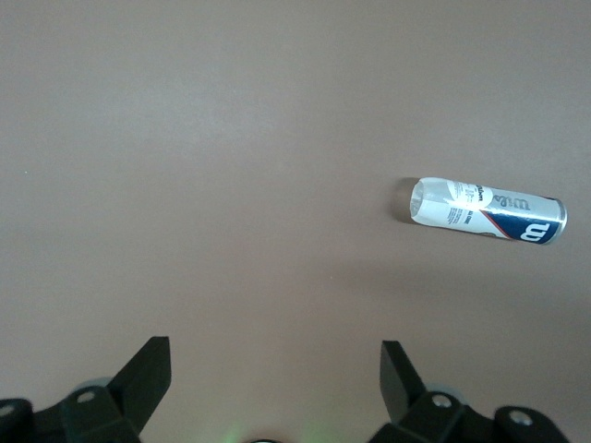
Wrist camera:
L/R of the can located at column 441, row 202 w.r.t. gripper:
right
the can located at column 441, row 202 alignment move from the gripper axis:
right: 8.7 inches, then up: 2.5 inches
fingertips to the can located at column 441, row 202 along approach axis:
14.6 inches
